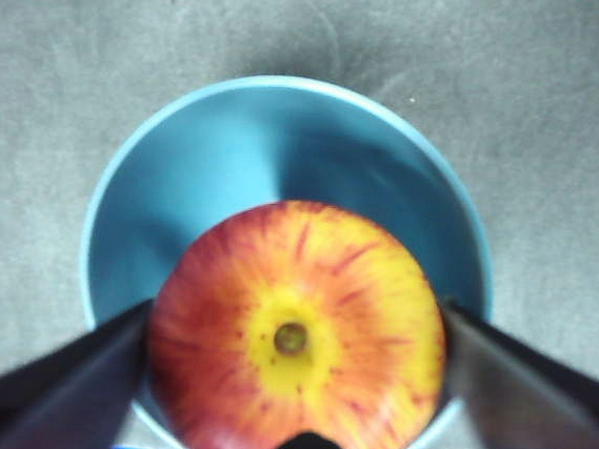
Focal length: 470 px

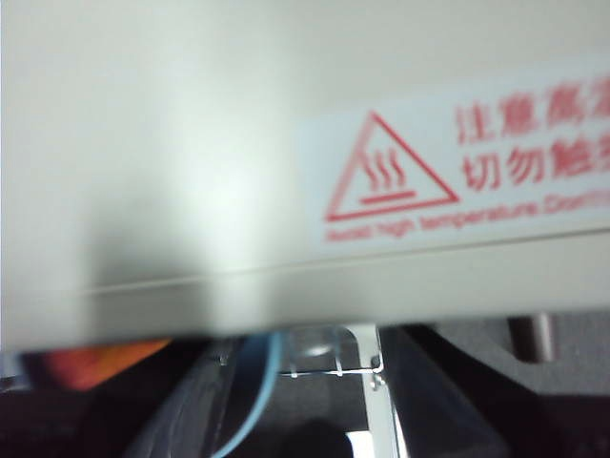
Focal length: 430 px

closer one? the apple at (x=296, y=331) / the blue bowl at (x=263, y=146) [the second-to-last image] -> The apple.
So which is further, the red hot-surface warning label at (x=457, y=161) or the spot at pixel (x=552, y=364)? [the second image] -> The spot at pixel (x=552, y=364).
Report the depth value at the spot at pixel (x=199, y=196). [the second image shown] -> 8.0 centimeters.
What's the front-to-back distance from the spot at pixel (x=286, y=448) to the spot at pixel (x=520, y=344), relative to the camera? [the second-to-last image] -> 3.0 centimeters.
